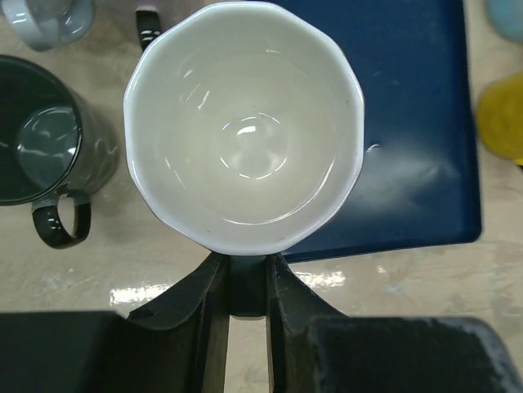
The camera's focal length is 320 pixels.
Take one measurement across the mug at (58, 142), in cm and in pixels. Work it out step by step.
Real size ≈ 10.6 cm
Opposite edges: (58, 80), (58, 248)
Size in the image = 248 - 80 = 168 px
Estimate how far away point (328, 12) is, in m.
0.304
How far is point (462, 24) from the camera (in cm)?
31.3
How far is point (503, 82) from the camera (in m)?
0.302
